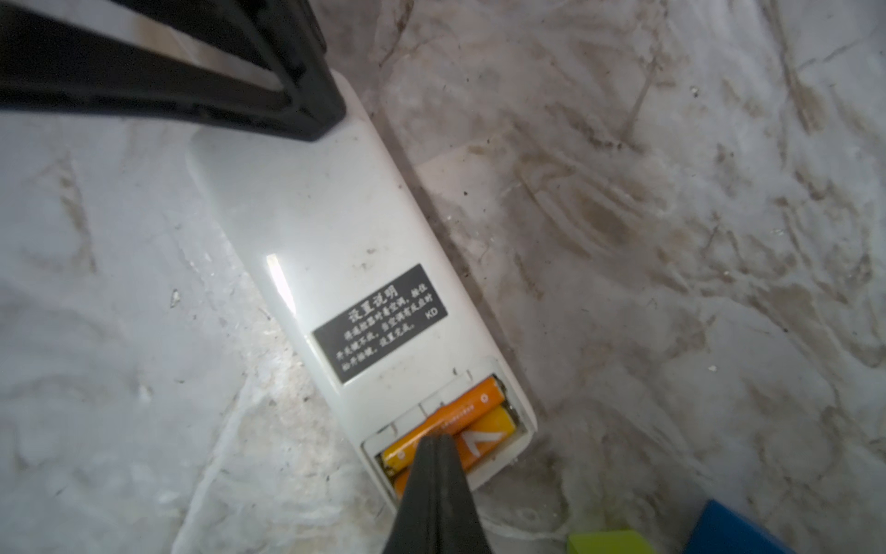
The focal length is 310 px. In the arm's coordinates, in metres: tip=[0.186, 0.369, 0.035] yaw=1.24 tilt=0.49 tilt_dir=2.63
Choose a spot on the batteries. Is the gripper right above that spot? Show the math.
Batteries: at (465, 408)
Going straight down, the gripper lands at: (427, 422)
Gap right in the image ≈ 0.011 m
Gap up in the image ≈ 0.011 m
Image right, in the arm's axes = (cos(yaw), sin(yaw)) = (cos(1.24), sin(1.24)) = (0.325, 0.946)
Image up, in the arm's axes = (-sin(yaw), cos(yaw)) = (-0.946, 0.325)
Move = gap right × image right + gap up × image up = 0.011 × (0.325, 0.946) + 0.011 × (-0.946, 0.325) = (-0.007, 0.014) m
New position = tip + move = (0.186, 0.369) + (-0.007, 0.014) = (0.179, 0.383) m
Length of the move = √((-0.007)² + 0.014²) = 0.016 m
Lined up (within 0.02 m)? 0.016 < 0.02, so yes
